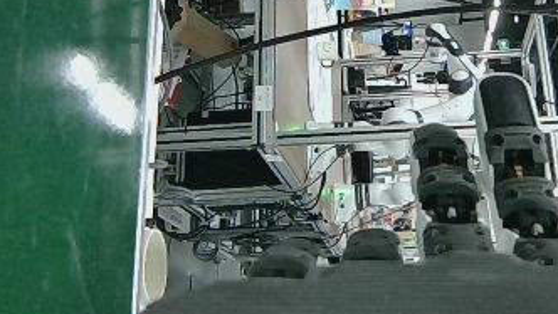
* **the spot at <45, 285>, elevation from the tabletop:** 0.0 centimetres.
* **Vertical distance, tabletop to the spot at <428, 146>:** 11.6 centimetres.
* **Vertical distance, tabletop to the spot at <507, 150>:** 13.9 centimetres.
